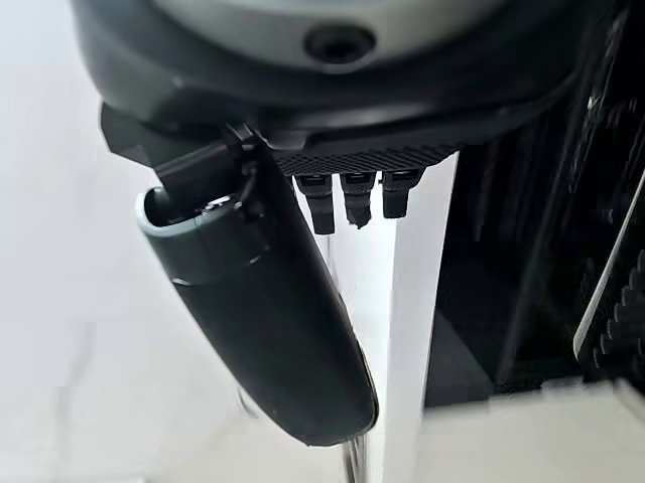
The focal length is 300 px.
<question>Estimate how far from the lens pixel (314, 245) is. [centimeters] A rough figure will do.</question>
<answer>Along the camera's viewing axis, pixel (314, 245) is 7 centimeters out.</answer>
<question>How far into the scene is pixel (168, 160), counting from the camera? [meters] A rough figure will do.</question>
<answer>Pixel (168, 160) has a depth from the camera of 0.05 meters.</answer>
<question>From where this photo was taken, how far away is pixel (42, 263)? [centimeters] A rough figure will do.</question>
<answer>In this image, the depth of pixel (42, 263) is roughly 66 centimeters.</answer>
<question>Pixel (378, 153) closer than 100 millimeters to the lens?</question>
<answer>Yes</answer>
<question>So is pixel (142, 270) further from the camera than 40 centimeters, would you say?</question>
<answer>Yes</answer>
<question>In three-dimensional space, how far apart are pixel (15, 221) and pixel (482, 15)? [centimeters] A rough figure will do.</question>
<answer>The estimated distance from pixel (482, 15) to pixel (15, 221) is 88 centimeters.</answer>
